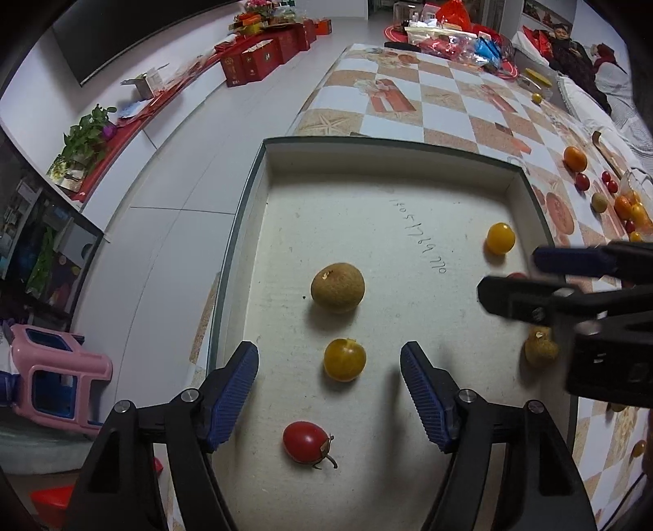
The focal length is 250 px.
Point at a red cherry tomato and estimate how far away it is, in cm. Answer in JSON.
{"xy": [306, 441], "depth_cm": 10.1}
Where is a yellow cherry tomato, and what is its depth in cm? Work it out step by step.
Position in the image: (345, 359)
Edge pixels: (323, 360), (366, 360)
Apparent size = 366 - 323 = 43 px
True size ≈ 2.1 cm
Depth = focal length · true size / apparent size = 250 · 2.1 / 43 = 12.2 cm
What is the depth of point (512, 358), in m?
0.125
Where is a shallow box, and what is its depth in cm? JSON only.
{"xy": [368, 143], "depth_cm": 15.7}
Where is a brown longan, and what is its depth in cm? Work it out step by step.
Position in the image: (338, 287)
Edge pixels: (314, 276), (362, 297)
Apparent size = √((362 - 314)² + (297 - 276)²) = 52 px
True size ≈ 2.7 cm
Depth = focal length · true size / apparent size = 250 · 2.7 / 52 = 13.0 cm
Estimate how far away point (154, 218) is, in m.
0.931
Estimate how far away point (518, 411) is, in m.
0.062
